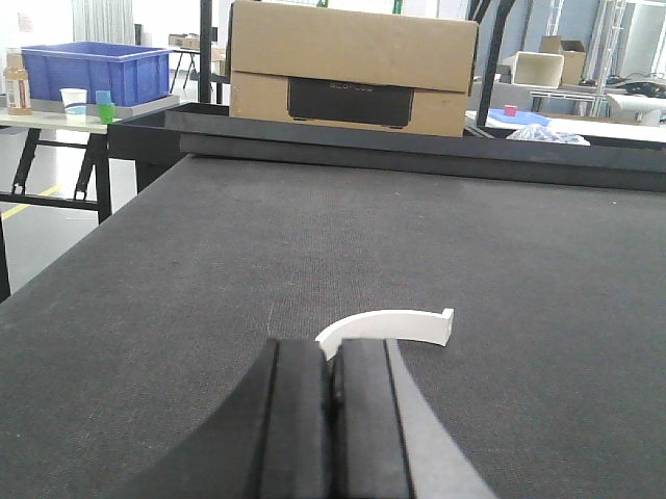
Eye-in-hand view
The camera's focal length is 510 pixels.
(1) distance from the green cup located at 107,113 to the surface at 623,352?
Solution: 132.5 centimeters.
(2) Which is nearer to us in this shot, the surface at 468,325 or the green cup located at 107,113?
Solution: The surface at 468,325.
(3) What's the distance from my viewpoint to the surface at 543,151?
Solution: 99.1 centimeters.
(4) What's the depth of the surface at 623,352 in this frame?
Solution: 44.7 centimeters.
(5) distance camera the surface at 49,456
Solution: 28.9 centimeters.
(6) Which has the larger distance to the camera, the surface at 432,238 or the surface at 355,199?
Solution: The surface at 355,199.
